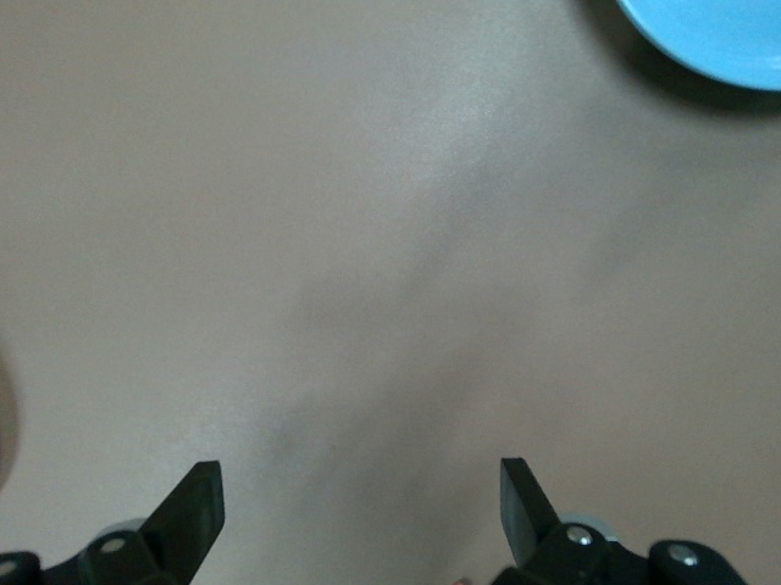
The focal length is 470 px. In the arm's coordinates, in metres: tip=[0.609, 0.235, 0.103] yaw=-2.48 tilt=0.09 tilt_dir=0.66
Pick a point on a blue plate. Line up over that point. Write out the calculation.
Blue plate: pixel (727, 39)
Where the gripper would land: (389, 376)
Error right in the image: about 0.171 m
Error up in the image: about 0.176 m
Image right, in the arm's axes = (cos(yaw), sin(yaw)) = (cos(-2.48), sin(-2.48)) = (-0.789, -0.614)
Image up, in the arm's axes = (-sin(yaw), cos(yaw)) = (0.614, -0.789)
Move = error right * image right + error up * image up = 0.171 * (-0.789, -0.614) + 0.176 * (0.614, -0.789) = (-0.027, -0.244) m
Target = tip + move = (0.609, 0.235) + (-0.027, -0.244) = (0.582, -0.009) m
Distance to move = sqrt((-0.027)^2 + (-0.244)^2) = 0.245 m
Lined up before the move (within 0.02 m)? 0.245 >= 0.02, so no
